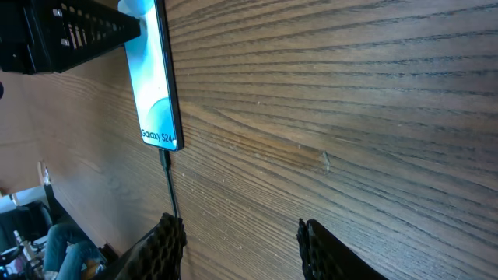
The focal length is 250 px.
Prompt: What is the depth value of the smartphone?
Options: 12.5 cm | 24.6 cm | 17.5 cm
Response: 24.6 cm

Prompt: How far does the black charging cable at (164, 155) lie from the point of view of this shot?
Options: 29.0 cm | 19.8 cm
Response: 29.0 cm

